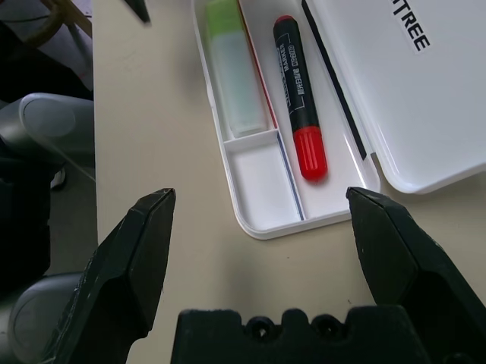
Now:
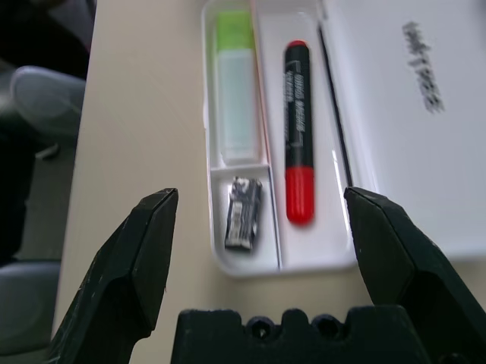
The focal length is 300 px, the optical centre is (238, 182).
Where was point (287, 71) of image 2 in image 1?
[280, 45]
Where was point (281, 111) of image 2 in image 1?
[280, 81]
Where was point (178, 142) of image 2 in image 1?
[188, 125]
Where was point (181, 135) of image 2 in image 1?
[189, 118]
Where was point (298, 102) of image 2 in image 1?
[294, 70]
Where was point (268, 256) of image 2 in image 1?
[290, 213]
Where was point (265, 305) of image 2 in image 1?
[295, 259]
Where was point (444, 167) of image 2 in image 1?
[441, 94]
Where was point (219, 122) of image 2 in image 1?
[223, 100]
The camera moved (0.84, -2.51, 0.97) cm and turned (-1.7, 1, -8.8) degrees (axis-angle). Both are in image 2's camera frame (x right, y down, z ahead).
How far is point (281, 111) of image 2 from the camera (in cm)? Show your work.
Same point in image 1: (280, 81)
Lens distortion: small
Corrected for the turn = (280, 81) rotated by (1.7, -1, 8.8) degrees = (291, 79)
Parallax in y = 79 − 111 = -32 px
Pixels from centre = 79 − 182 = -103 px
Depth = (focal length × move down − pixels from centre × move ahead) ÷ parallax = (300 × (-2.51) − (-103) × 0.97) ÷ (-32) = (-753 − (-99.91)) ÷ (-32) = -653.09 ÷ (-32) = 20.4 cm
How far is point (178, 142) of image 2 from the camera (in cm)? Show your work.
Same point in image 1: (188, 125)
Lens distortion: small
Corrected for the turn = (188, 125) rotated by (1.7, -1, 8.8) degrees = (192, 108)
Parallax in y = 108 − 142 = -34 px
Pixels from centre = 108 − 182 = -74 px
Depth = (focal length × move down − pixels from centre × move ahead) ÷ parallax = (300 × (-2.51) − (-74) × 0.97) ÷ (-34) = (-753 − (-71.78)) ÷ (-34) = -681.22 ÷ (-34) = 20.0 cm
